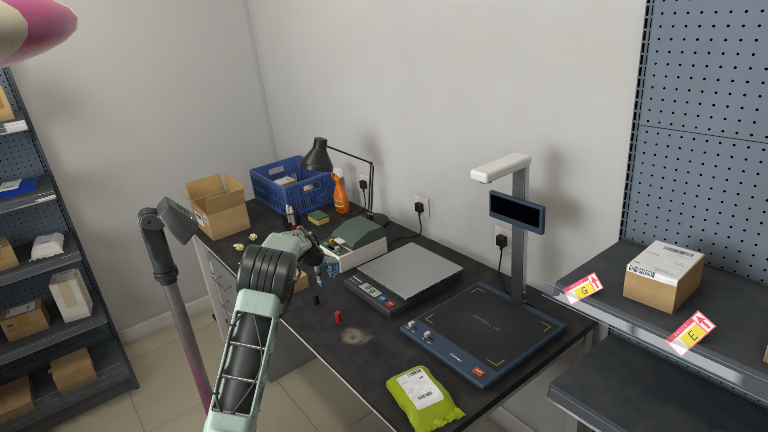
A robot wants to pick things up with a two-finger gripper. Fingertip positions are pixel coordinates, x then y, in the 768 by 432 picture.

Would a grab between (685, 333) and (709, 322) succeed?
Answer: Yes

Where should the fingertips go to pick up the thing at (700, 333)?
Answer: [[677, 321], [721, 336]]

